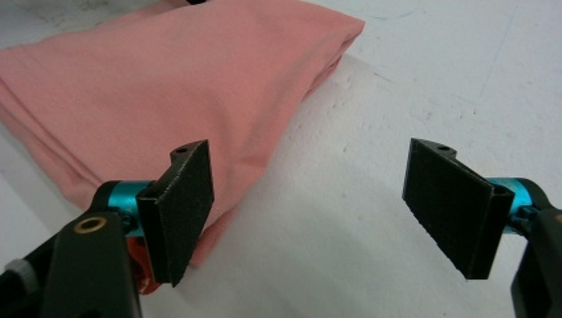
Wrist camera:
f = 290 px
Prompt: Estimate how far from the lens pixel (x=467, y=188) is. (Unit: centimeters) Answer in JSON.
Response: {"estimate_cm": 7.5}

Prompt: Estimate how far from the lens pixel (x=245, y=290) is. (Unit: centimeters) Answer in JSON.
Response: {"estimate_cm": 11.7}

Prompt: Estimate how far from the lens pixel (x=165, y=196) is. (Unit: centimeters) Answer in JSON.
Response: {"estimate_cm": 6.9}

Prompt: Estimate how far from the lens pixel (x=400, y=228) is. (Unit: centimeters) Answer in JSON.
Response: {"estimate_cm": 13.4}

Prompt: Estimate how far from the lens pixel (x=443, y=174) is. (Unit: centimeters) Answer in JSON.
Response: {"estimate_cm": 8.3}

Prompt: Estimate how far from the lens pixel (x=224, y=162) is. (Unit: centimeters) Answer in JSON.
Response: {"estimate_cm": 14.2}

